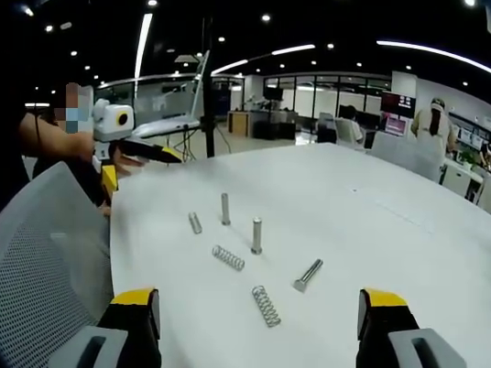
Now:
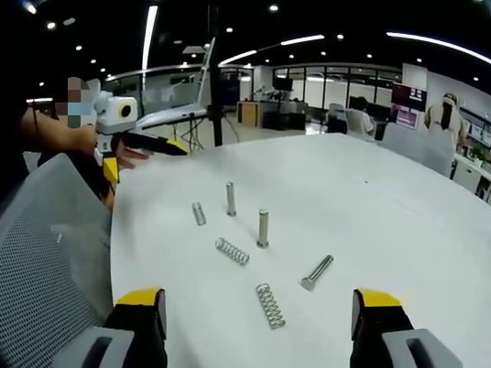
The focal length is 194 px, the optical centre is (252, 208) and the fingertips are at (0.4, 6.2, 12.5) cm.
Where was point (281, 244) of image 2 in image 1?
[274, 250]
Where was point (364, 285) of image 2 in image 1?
[367, 285]
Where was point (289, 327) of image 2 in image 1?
[284, 326]
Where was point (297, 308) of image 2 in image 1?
[290, 309]
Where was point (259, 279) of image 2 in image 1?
[255, 282]
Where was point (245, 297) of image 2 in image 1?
[240, 300]
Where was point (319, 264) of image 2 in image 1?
[309, 267]
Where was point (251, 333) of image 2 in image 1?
[246, 335]
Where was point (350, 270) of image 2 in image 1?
[340, 272]
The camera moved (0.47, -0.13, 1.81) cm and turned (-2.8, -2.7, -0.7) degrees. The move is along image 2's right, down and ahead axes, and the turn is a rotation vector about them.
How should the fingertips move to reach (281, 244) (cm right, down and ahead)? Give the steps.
Match in image 1: (274, 250)
Lens distortion: small
Without the rotation = (274, 250) rotated by (2.8, 2.7, 0.7) degrees = (283, 241)
Parallax in y = 241 - 244 = -3 px, too small to triangulate
Estimated depth ≈ 27.4 cm
Right of the camera ≈ 4.2 cm
Down from the camera ≈ 5.2 cm
From the fingertips = (right, down, depth) - fingertips = (4.2, 5.2, 27.4) - (0.4, 6.2, 12.5) = (3.8, -1.0, 14.9) cm
Between the fingers? no
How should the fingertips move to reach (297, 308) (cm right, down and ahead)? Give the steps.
Match in image 1: (290, 309)
Lens distortion: too large to triangulate
Estimated depth ≈ 18.6 cm
Right of the camera ≈ 4.8 cm
Down from the camera ≈ 10.8 cm
From the fingertips = (right, down, depth) - fingertips = (4.8, 10.8, 18.6) - (0.4, 6.2, 12.5) = (4.4, 4.6, 6.1) cm
Between the fingers? no
